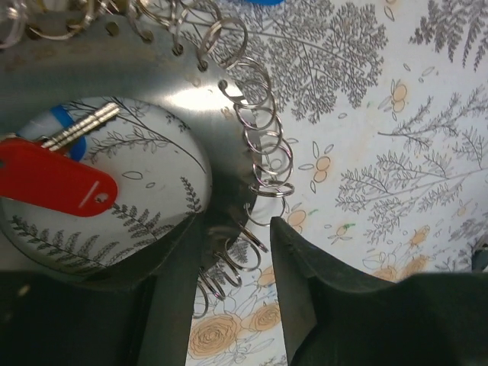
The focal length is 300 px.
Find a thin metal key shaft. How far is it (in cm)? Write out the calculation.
Location: (110, 110)
Edge pixels: (46, 148), (118, 106)
Size in pixels = √((118 - 46)² + (148 - 106)²) = 83 px
Real size ≈ 3.1 cm
Depth = focal length × real size / size in pixels = 300 × 3.1 / 83 = 11.2 cm
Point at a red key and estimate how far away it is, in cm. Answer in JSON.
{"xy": [40, 177], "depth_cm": 10.9}
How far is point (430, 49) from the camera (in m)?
0.168
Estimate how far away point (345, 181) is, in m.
0.186
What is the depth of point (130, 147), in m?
0.128
